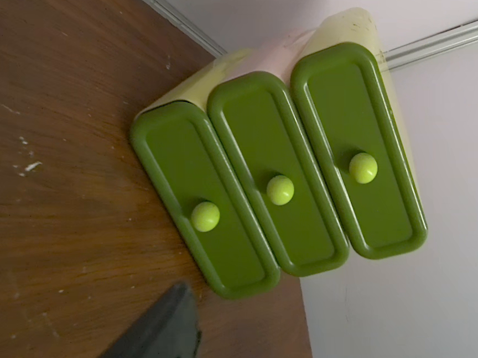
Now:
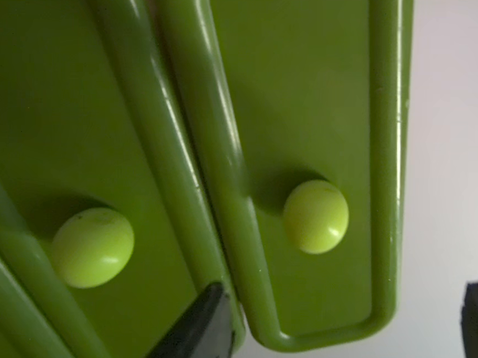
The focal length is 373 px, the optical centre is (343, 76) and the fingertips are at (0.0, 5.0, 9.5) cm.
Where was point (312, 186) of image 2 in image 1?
[359, 155]
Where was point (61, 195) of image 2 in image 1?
[268, 172]
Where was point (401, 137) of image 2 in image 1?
[394, 129]
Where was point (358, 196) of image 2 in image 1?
[381, 157]
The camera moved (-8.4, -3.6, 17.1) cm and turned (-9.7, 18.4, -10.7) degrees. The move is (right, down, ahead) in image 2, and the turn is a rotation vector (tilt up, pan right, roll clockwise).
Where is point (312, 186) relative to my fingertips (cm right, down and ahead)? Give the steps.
Match in image 1: (359, 155)
Lens distortion: small
Without the rotation = (359, 155) rotated by (9.7, -18.4, 10.7) degrees = (228, 83)
Shift in y = 83 - 186 = -103 px
Pixels from centre = 83 - 76 = 7 px
Depth = (focal length * move down - pixels from centre * move ahead) / shift = (373 * (-3.6) - 7 * 17.1) / (-103) = (-1342.8 - 119.7) / (-103) = -1462.5 / (-103) = 14.2 cm
Right of the camera ~ -1.2 cm
Down from the camera ~ 3.9 cm
Offset = (right, down, depth) - fingertips = (-1.2, 3.9, 14.2) - (0.0, 5.0, 9.5) = (-1.2, -1.1, 4.7) cm
Between the fingers? no
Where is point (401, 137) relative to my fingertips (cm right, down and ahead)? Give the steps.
Match in image 1: (394, 129)
Lens distortion: small
Without the rotation = (394, 129) rotated by (9.7, -18.4, 10.7) degrees = (269, 63)
Shift in x = 269 - 401 = -132 px
Pixels from centre = 269 - 343 = -74 px
Depth = (focal length * move right - pixels from centre * move ahead) / shift = (373 * (-8.4) - (-74) * 17.1) / (-132) = (-3133.2 - (-1265.4)) / (-132) = -1867.8 / (-132) = 14.2 cm
Right of the camera = (x - centre x) * depth / focal length = (401 - 343) * 14.2 / 373 = 2.2 cm
Down from the camera = (y - centre y) * depth / focal length = (137 - 76) * 14.2 / 373 = 2.3 cm
Offset = (right, down, depth) - fingertips = (2.2, 2.3, 14.2) - (0.0, 5.0, 9.5) = (2.2, -2.7, 4.7) cm
Between the fingers? no
